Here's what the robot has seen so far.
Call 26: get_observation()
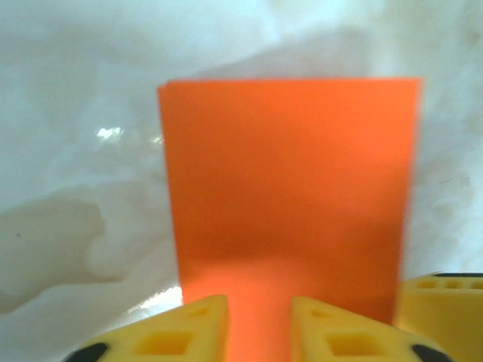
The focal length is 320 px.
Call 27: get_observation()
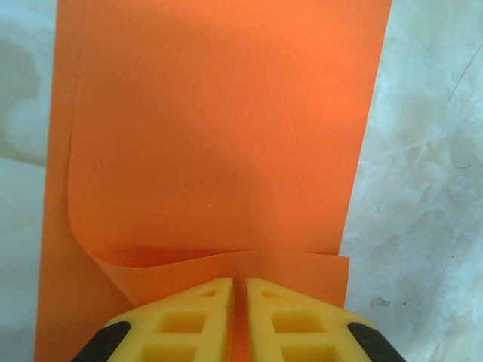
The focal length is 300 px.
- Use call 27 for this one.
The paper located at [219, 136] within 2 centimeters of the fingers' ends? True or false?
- false
